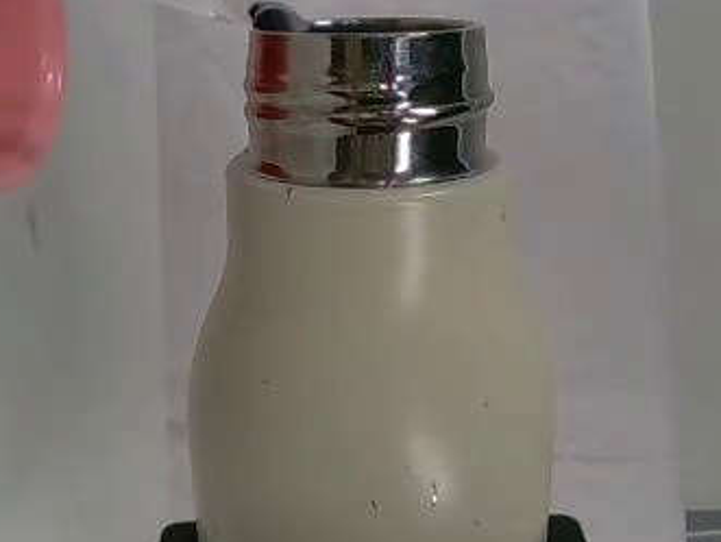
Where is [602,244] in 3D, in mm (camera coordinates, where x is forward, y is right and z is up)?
(541, 151, 16)

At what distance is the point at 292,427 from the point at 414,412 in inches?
0.78

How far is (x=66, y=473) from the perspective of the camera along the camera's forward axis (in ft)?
1.164

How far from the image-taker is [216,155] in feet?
1.856

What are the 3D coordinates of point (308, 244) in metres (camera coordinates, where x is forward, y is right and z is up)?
(0.135, -0.008, 0.004)

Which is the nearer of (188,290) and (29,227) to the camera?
(29,227)

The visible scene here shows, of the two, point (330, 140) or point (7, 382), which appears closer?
point (330, 140)

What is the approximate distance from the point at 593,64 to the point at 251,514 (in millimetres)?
471

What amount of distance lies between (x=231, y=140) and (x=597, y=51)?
0.243m

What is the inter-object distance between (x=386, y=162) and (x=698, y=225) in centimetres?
71.7

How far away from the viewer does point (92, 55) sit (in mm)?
408

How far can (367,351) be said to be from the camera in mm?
135

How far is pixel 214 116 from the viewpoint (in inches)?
22.31

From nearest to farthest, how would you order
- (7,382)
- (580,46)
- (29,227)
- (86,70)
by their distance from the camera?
1. (7,382)
2. (29,227)
3. (86,70)
4. (580,46)

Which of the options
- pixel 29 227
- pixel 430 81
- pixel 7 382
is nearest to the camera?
pixel 430 81

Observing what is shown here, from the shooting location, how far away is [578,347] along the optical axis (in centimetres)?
53.7

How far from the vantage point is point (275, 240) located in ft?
0.451

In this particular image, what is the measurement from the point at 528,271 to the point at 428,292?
0.418 m

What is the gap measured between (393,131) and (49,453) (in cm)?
26.3

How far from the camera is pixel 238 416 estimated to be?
0.143 meters

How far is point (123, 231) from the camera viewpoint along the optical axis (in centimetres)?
43.5

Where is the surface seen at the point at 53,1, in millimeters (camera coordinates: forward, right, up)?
(170, -62, 54)

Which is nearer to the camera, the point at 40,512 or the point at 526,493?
the point at 526,493
